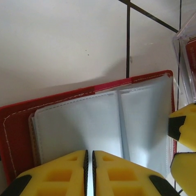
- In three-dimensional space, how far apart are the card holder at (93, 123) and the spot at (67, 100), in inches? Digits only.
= 0.9
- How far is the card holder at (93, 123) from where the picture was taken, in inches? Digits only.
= 4.0
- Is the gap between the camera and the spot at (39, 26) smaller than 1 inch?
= No.
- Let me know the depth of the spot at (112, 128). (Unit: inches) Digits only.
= 4.5
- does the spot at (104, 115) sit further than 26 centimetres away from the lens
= No.
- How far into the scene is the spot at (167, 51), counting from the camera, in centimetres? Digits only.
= 17.7
